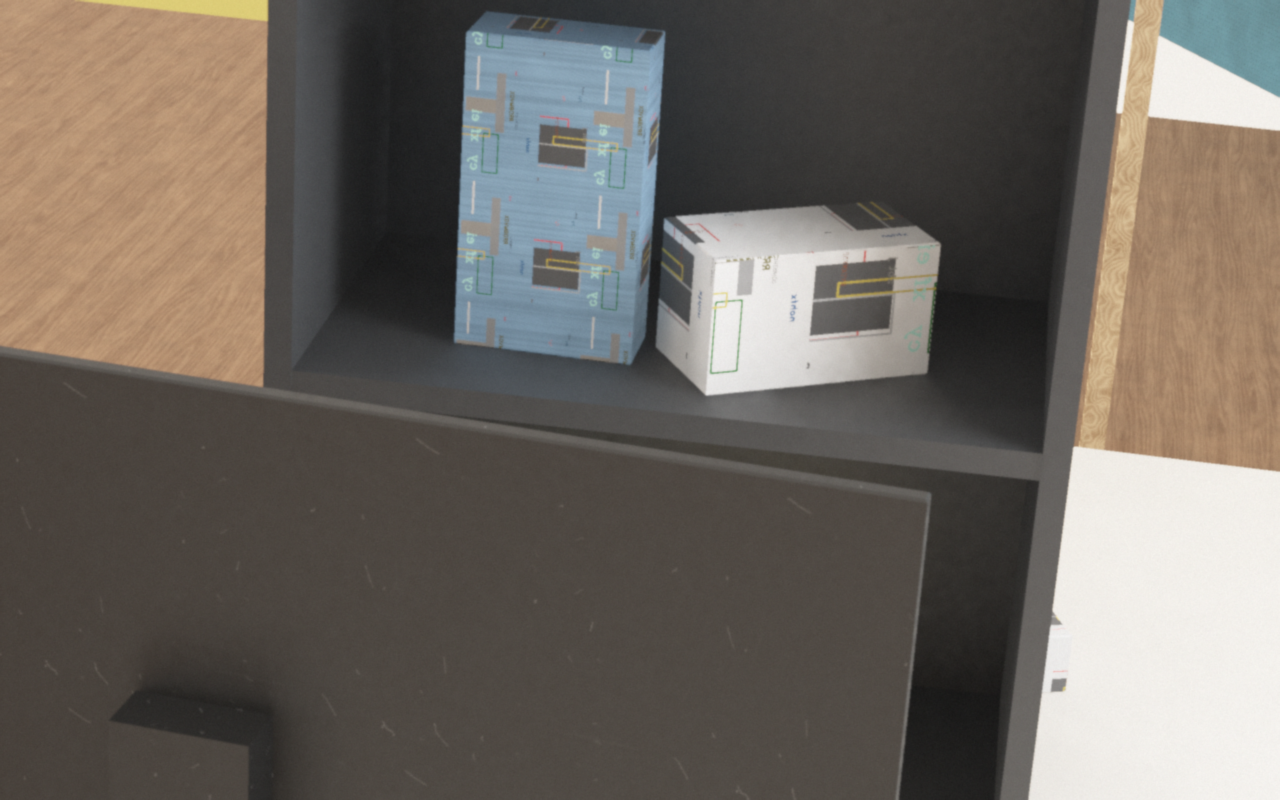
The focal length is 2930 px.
(1) Need to know the nearer one: the point at (1071, 540) or the box at (796, 297). Format: JSON
Solution: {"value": "box at (796, 297)"}
(2) Could you estimate how far the point at (1226, 560) is from the camera, in m? Format: JSON
Solution: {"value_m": 1.93}
(3) Tell me how far into the scene the point at (836, 582) sits, measured from the camera. I need it in m. Format: JSON
Solution: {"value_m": 1.02}
